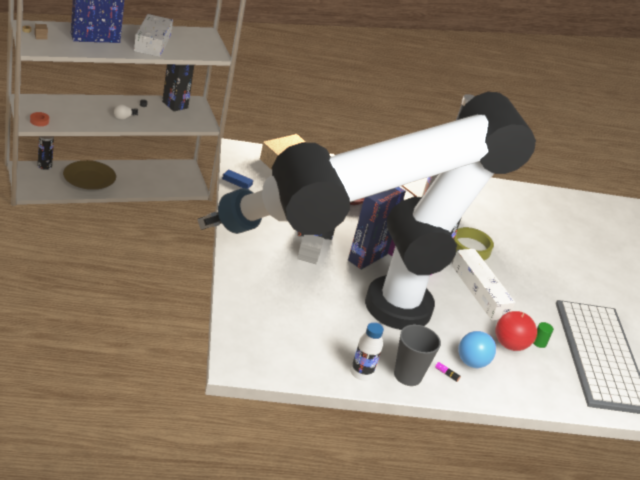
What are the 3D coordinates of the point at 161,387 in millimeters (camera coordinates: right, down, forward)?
(-469, 437, 3073)

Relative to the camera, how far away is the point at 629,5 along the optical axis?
232.59 inches

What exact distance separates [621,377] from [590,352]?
7.8 cm

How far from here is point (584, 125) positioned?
5.023m

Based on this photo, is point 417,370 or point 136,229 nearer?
point 417,370

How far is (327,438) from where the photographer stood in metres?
3.041

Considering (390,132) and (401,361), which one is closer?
(401,361)

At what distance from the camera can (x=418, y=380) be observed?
1.883 meters

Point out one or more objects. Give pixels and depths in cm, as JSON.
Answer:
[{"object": "cube", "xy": [310, 248], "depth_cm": 210.6}, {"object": "box", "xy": [374, 228], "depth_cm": 208.4}]

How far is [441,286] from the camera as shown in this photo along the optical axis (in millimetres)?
2151

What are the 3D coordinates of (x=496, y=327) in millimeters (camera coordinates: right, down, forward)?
(343, 170, 2020)

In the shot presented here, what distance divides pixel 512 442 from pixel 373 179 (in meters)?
1.747

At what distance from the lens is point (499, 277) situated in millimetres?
2218

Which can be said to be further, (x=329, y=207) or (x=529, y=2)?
(x=529, y=2)

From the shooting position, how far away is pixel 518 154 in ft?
5.964

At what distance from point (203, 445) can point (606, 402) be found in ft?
4.393

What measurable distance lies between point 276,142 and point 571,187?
2438 millimetres

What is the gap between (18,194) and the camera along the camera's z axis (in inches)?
144.13
